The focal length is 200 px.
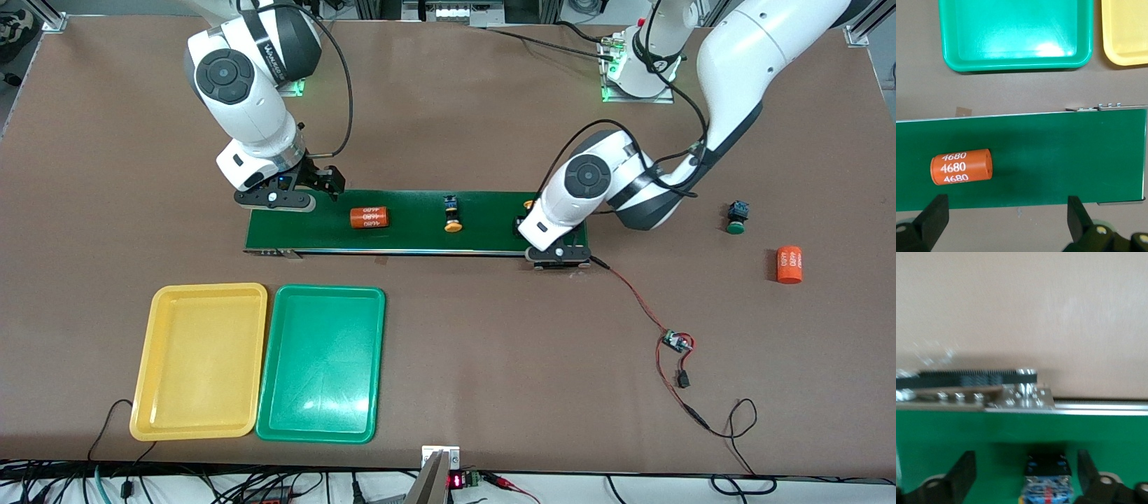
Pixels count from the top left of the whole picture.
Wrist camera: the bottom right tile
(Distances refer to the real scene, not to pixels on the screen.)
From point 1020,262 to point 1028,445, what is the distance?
0.172 metres

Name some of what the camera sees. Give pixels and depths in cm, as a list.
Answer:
- belt-end button (1046, 477): 15.0 cm

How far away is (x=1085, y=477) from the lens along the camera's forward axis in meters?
0.120

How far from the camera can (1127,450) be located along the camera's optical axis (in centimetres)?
16.3

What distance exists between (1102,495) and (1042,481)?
0.217ft

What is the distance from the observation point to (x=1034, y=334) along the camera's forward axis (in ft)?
0.702

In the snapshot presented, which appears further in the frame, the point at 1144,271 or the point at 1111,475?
the point at 1144,271

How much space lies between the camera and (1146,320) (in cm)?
20.4

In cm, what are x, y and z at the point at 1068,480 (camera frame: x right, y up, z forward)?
(3.6, -7.7, 15.0)

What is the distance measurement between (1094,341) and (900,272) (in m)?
0.205

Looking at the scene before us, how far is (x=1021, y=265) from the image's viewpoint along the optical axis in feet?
0.659

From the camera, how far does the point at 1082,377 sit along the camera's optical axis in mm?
221

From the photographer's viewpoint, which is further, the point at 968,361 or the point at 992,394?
the point at 968,361

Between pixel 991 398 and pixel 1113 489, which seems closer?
pixel 1113 489

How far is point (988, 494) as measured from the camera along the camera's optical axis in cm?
17.7

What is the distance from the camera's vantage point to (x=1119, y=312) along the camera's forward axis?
0.670 ft

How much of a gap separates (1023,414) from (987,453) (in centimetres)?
4.6

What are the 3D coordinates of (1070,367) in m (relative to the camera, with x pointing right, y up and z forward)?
(0.053, 0.012, 0.219)
